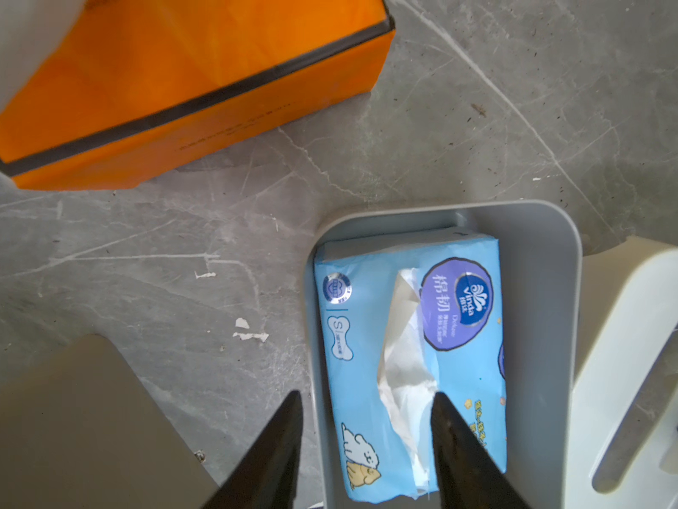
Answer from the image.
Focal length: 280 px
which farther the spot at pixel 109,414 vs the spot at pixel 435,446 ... the spot at pixel 109,414
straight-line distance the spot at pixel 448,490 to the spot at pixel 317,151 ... 17.0 centimeters
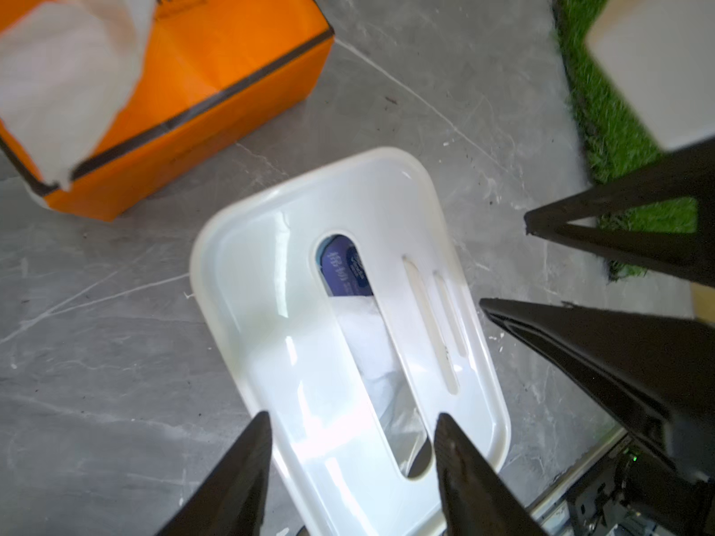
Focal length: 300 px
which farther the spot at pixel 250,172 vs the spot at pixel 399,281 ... the spot at pixel 250,172
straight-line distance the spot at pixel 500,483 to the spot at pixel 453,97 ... 29.4 centimeters
